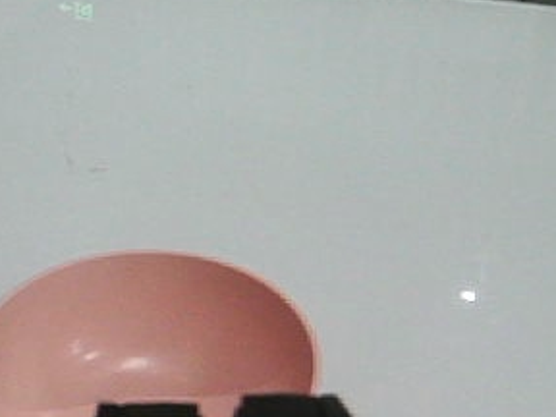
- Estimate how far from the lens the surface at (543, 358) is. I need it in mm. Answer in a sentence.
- The range from the camera to the surface at (543, 358) is 457mm.
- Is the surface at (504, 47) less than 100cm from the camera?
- Yes.
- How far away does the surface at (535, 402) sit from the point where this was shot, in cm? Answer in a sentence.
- Along the camera's viewing axis, the surface at (535, 402) is 43.1cm out.
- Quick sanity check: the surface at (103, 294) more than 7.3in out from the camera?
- Yes.
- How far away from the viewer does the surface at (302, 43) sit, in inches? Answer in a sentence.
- The surface at (302, 43) is at a depth of 29.8in.
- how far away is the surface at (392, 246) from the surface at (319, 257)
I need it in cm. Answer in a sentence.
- The direct distance between the surface at (319, 257) and the surface at (392, 246) works out to 4.3cm.
